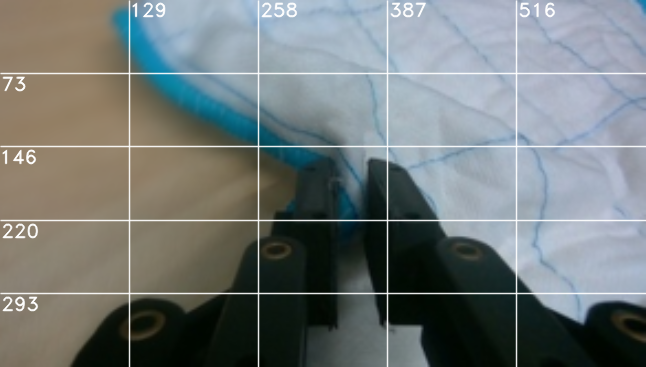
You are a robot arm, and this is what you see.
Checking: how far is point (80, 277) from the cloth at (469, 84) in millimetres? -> 154 mm.
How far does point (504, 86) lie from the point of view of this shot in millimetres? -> 164 mm.
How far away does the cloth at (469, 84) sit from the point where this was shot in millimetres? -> 158 mm.
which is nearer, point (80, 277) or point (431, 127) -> Point (80, 277).
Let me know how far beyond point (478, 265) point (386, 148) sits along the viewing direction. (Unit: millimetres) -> 47 mm.
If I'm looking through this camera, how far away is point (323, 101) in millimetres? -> 111 mm.
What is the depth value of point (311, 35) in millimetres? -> 147 mm.
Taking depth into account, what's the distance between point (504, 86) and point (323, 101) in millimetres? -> 96 mm.
